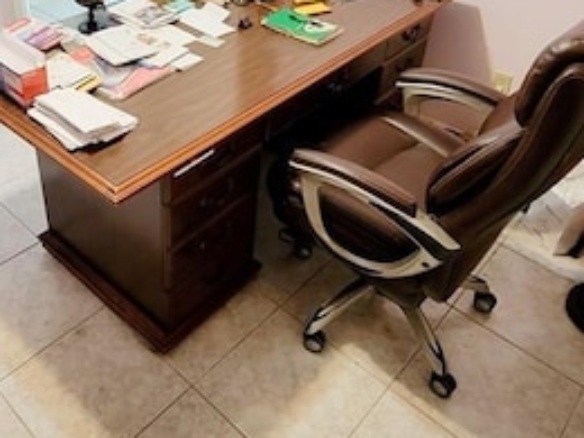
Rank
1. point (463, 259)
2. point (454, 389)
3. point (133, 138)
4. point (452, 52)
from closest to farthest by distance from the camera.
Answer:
point (133, 138) < point (463, 259) < point (454, 389) < point (452, 52)

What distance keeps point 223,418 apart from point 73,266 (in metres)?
0.71

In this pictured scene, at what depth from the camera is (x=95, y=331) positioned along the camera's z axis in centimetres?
177

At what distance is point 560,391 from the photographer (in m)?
1.87

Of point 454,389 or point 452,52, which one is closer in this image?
point 454,389

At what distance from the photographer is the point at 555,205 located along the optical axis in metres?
2.23

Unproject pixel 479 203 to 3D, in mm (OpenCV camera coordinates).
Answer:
(377, -47, 1262)

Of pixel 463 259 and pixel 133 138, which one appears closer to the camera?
pixel 133 138

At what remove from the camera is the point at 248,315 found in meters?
1.91

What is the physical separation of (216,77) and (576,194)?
55.3 inches

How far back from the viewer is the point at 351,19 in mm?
1932

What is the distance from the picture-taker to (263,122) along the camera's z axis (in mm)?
1573

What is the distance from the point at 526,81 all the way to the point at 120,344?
4.38ft

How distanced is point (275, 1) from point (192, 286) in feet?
3.47

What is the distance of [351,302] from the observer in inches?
72.7

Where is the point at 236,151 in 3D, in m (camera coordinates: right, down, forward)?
(-0.16, -0.19, 1.53)

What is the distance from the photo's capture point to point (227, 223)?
5.60ft

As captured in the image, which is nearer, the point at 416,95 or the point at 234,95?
the point at 234,95

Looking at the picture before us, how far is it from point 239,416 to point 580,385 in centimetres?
100

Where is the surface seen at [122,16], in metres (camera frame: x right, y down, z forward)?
(-0.56, -0.66, 1.70)

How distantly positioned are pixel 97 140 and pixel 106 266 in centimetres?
70

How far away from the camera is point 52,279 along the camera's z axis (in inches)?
74.4

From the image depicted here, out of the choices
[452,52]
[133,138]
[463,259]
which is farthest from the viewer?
[452,52]
